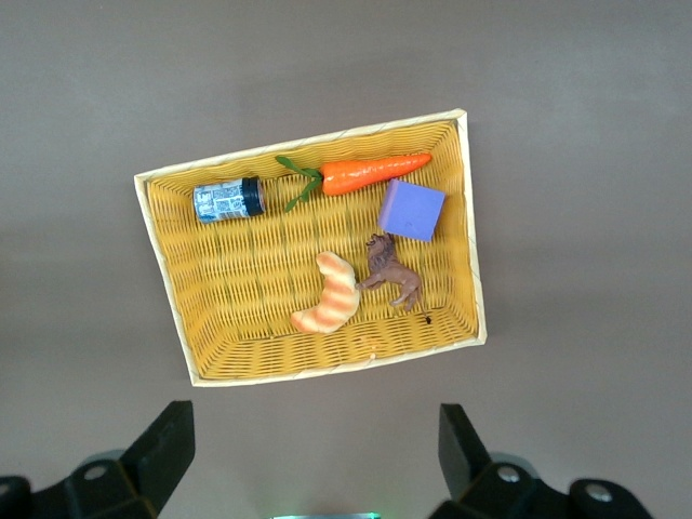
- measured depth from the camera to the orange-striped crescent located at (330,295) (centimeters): 55
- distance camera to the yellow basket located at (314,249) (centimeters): 57
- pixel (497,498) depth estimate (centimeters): 10
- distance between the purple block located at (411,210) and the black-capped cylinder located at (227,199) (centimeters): 22
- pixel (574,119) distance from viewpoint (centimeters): 54
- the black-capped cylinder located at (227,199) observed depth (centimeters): 50
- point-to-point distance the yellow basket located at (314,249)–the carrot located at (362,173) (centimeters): 12
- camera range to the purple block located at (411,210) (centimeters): 50
